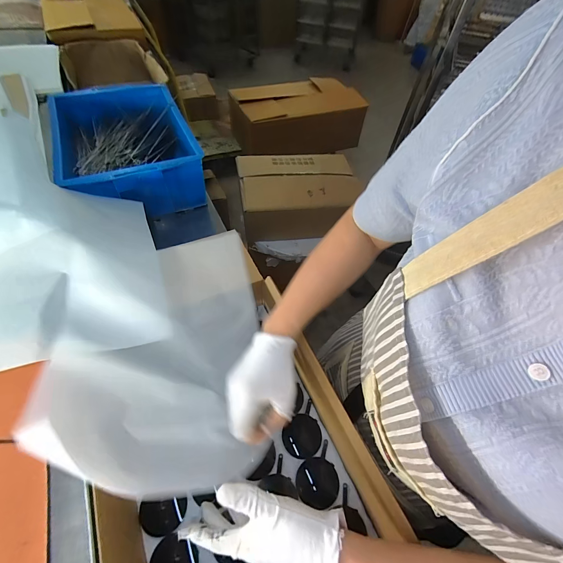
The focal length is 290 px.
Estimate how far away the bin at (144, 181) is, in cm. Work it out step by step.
Edge pixels: (52, 150), (203, 151)
Real span ≈ 39.5 cm
Span in the image = √((203 − 52)² + (151 − 150)²) = 151 px
Distance from the camera = focal length × real span / span in the image = 290 × 39.5 / 151 = 75.9 cm
